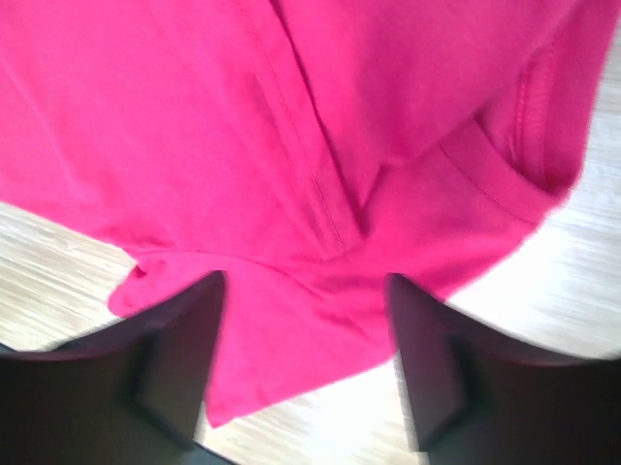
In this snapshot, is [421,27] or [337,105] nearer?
[421,27]

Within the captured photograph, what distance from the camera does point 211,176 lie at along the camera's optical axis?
0.762 ft

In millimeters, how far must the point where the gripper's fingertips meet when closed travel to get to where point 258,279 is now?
106

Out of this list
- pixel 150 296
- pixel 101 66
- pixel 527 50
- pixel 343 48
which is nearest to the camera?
pixel 527 50

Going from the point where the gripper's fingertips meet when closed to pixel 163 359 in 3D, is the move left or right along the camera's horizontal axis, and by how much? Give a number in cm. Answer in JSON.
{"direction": "left", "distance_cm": 3.1}

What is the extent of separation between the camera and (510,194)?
0.165 m

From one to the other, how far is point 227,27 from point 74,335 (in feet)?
1.082

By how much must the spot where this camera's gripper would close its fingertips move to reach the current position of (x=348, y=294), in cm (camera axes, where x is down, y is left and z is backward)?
(1.8, -2.4, -7.3)

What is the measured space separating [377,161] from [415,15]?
6.4 cm

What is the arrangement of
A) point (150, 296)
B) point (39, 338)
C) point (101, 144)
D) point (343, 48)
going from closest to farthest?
1. point (343, 48)
2. point (101, 144)
3. point (150, 296)
4. point (39, 338)

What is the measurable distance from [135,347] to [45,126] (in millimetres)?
269

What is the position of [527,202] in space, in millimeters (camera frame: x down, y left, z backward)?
(-13, -93, -162)

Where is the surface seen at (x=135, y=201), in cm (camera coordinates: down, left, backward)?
(-2.1, 12.4, -26.5)

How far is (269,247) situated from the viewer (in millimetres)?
236

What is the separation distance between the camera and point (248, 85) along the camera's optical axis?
201 mm

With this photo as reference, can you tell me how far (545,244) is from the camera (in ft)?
0.593

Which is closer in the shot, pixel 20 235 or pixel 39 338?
pixel 20 235

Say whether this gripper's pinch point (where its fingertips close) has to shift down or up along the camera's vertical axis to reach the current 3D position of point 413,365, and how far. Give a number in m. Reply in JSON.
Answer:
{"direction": "down", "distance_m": 0.021}

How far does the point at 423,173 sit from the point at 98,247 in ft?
0.853

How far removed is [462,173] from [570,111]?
0.047 m

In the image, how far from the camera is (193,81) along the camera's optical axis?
21.4cm

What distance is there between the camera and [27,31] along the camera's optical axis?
24.4cm

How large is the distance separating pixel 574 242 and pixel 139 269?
272 mm

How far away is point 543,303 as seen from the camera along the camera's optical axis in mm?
192

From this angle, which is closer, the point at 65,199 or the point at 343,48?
the point at 343,48

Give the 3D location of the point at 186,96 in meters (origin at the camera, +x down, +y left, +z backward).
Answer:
(-0.079, 0.073, -0.219)

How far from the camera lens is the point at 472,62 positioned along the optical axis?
156 mm
